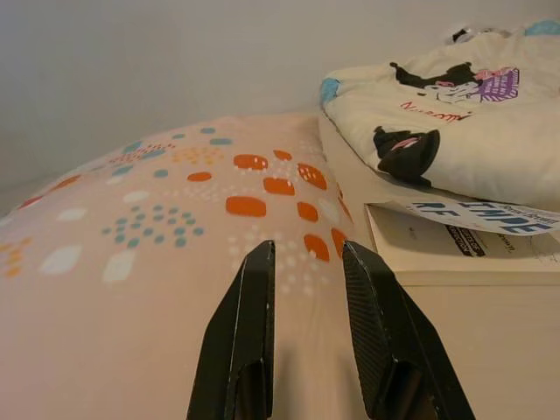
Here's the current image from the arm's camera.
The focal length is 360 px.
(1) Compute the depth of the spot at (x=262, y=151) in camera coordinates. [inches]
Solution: 13.1 in.
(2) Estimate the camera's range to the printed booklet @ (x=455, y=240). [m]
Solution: 0.403 m.
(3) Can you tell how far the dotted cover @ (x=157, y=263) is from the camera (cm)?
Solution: 21.6 cm.
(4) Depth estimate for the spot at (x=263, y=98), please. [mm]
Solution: 924 mm.
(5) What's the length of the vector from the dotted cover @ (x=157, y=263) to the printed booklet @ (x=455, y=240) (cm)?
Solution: 33.2 cm.
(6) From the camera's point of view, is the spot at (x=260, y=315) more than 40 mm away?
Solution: Yes.
